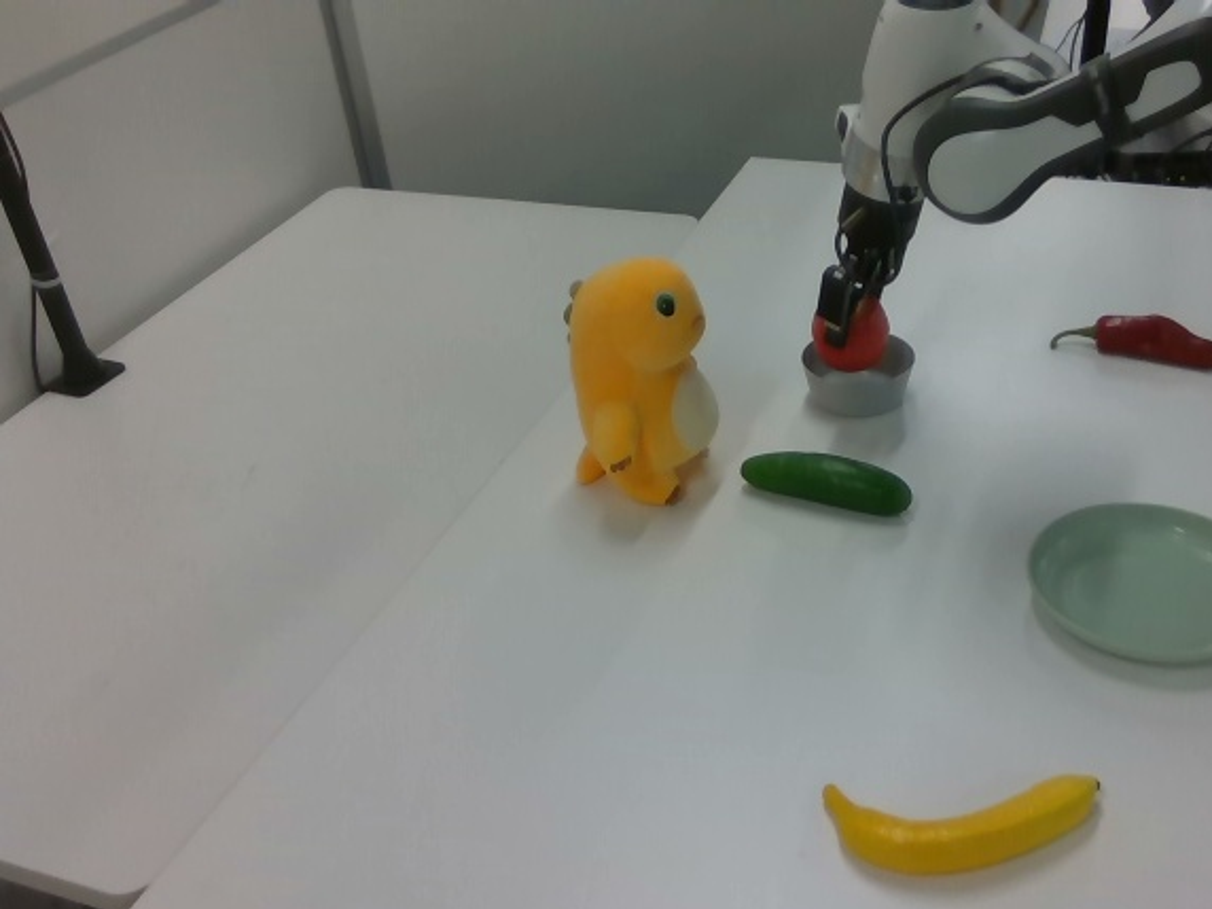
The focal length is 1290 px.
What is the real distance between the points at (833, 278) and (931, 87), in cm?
20.2
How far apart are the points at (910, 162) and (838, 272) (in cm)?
12.6
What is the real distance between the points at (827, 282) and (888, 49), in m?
0.226
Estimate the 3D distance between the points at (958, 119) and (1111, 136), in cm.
11.5
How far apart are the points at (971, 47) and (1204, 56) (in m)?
0.205
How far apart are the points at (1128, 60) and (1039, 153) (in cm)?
9.0
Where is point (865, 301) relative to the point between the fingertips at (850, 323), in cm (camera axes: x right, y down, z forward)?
1.7, -2.4, 1.4
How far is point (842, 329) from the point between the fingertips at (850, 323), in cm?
4.4
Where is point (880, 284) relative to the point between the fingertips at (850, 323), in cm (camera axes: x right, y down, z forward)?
2.9, -3.7, -1.0
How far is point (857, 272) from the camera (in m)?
1.228
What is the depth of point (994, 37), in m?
1.052
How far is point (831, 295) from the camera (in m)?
1.227
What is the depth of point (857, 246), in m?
1.212
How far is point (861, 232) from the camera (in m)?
1.199
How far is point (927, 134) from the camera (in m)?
1.028
